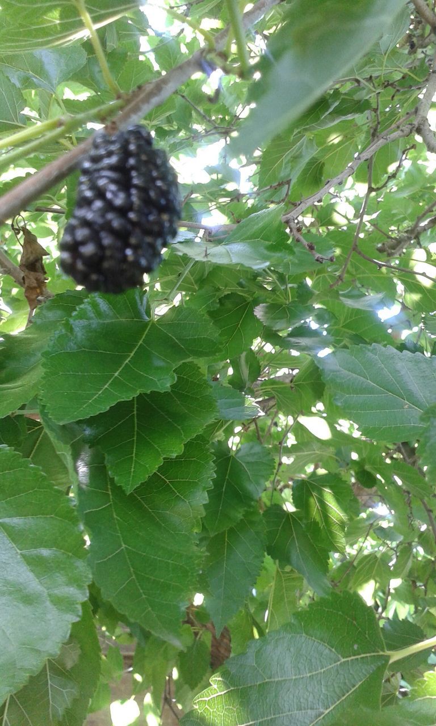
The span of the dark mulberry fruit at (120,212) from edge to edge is 0.015 metres.
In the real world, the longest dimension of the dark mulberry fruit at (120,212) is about 0.025 metres.
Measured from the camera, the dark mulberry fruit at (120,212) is 0.100 metres away.
